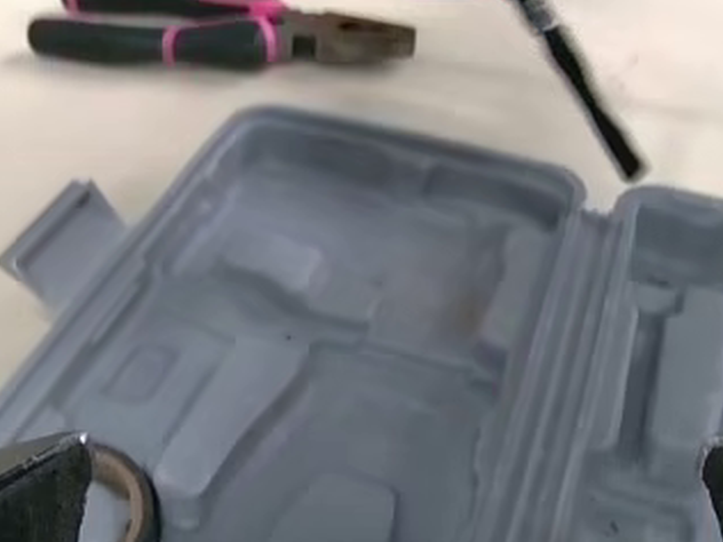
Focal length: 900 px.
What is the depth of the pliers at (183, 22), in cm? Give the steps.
Actual size ≈ 14.9 cm
Edges: (42, 17), (413, 31)
Size in pixels = √((413 − 42)² + (31 − 17)²) = 371 px
Distance = focal length × actual size ÷ size in pixels = 900 × 14.9 ÷ 371 = 36.1 cm
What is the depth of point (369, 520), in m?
0.207
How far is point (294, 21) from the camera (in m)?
0.362
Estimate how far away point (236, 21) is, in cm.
35.4
